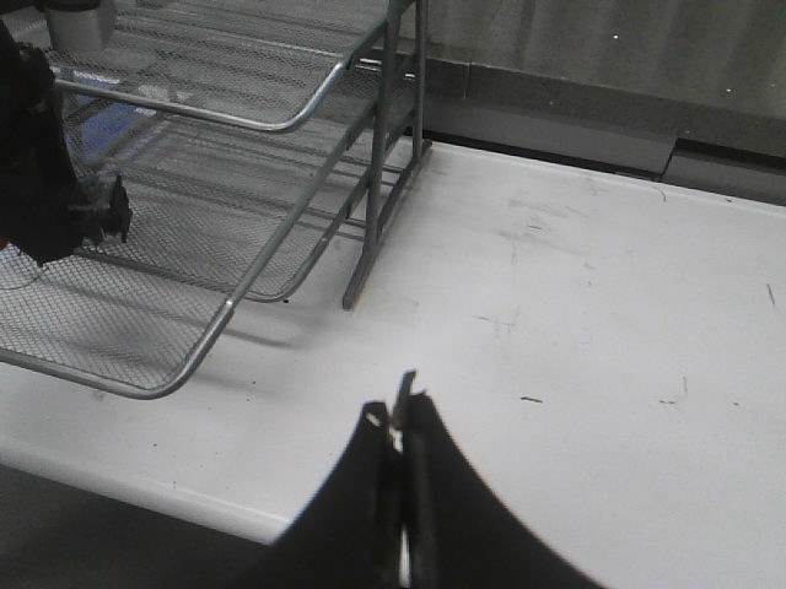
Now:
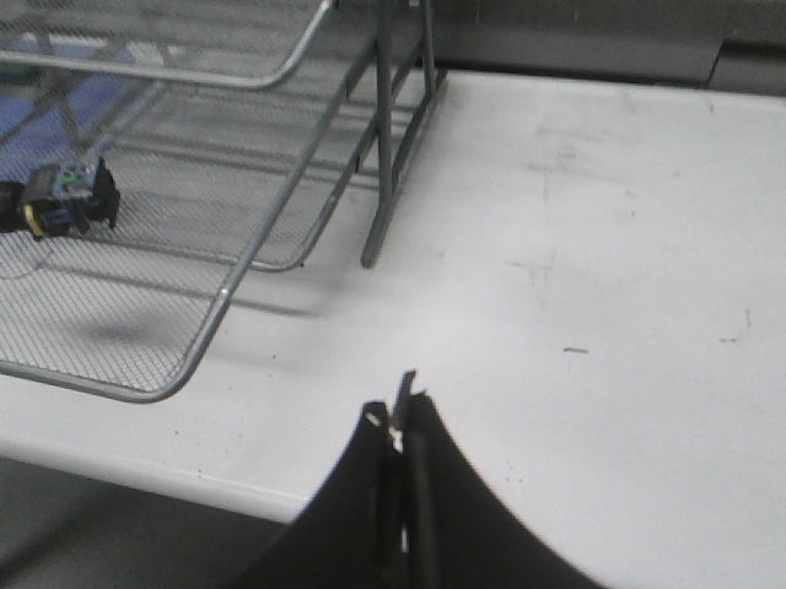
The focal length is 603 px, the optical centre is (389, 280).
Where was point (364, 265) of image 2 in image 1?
[344, 307]
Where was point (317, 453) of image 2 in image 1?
[288, 474]
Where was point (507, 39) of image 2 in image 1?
[489, 119]
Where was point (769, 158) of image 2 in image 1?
[712, 246]
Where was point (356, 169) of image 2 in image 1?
[346, 217]
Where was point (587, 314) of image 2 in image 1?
[544, 368]
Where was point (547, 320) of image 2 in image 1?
[507, 371]
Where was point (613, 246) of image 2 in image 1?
[571, 309]
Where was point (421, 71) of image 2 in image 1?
[410, 138]
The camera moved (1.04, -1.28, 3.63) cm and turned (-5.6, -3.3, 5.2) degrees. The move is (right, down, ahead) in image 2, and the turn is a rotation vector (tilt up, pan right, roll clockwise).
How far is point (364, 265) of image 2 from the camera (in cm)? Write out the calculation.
Same point in image 1: (344, 307)
Lens distortion: small
Without the rotation = (344, 307) rotated by (5.6, 3.3, -5.2) degrees = (379, 250)
Disparity in x = 379 − 364 = 15 px
Pixels from centre = 379 − 389 = -10 px
Depth = (focal length × move right − pixels from centre × move ahead) ÷ disparity = (603 × 1.04 − (-10) × 3.63) ÷ 15 = (627.12 − (-36.3)) ÷ 15 = 663.42 ÷ 15 = 44.2 cm
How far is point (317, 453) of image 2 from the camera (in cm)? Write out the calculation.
Same point in image 1: (288, 474)
Lens distortion: small
Without the rotation = (288, 474) rotated by (5.6, 3.3, -5.2) degrees = (340, 416)
Disparity in y = 416 − 453 = -37 px
Pixels from centre = 416 − 280 = 136 px
Depth = (focal length × move down − pixels from centre × move ahead) ÷ disparity = (603 × (-1.28) − 136 × 3.63) ÷ (-37) = (-771.84 − 493.68) ÷ (-37) = -1265.52 ÷ (-37) = 34.2 cm
